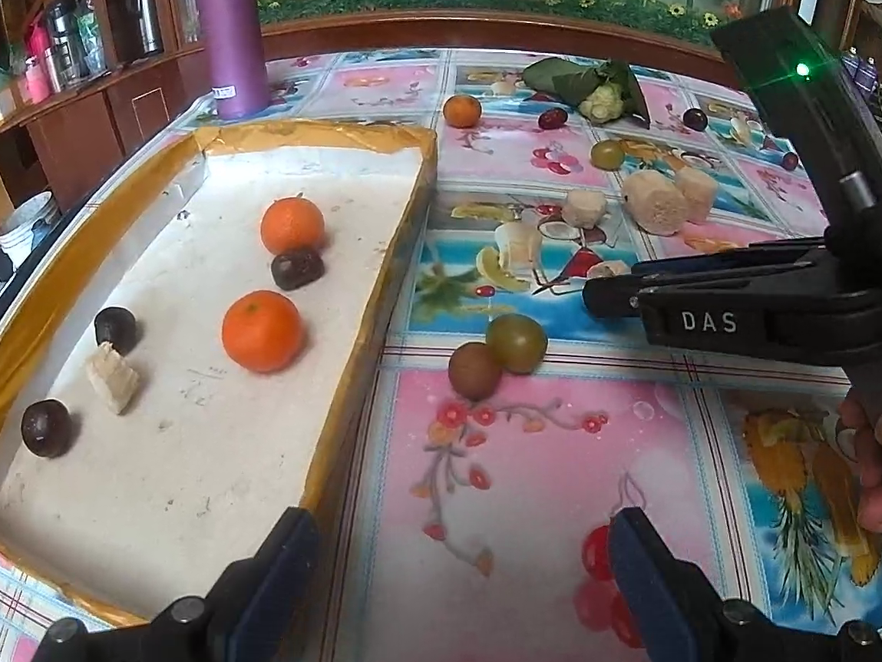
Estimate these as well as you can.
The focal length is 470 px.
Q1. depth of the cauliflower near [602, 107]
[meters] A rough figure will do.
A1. approx. 0.36 meters

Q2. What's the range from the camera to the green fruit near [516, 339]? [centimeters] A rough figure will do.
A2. approx. 18 centimeters

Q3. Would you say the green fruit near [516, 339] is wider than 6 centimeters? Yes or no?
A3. no

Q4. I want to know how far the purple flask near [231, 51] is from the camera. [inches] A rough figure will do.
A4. approx. 14 inches

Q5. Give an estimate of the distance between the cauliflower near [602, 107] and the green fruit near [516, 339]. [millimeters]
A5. approx. 315 millimeters

